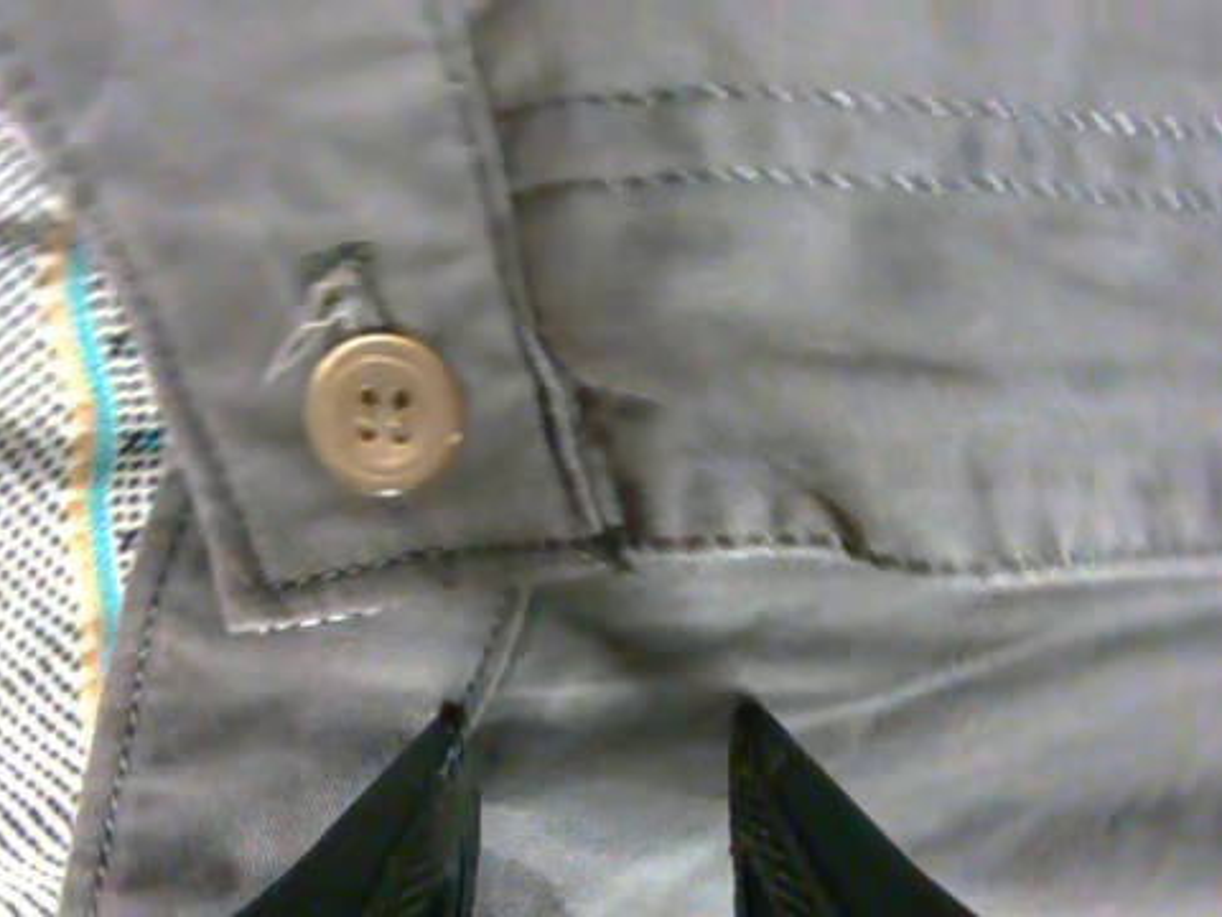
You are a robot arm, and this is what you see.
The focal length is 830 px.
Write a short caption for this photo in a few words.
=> Close-up of a buttoned grey garment
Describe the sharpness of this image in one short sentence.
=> The image is somewhat soft and blurry, with little fine detail.
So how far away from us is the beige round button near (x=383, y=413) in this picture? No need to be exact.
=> About 92 millimeters.
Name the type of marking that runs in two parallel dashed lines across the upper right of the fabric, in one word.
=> Stitching
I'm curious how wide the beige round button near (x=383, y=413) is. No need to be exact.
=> About 18 millimeters.
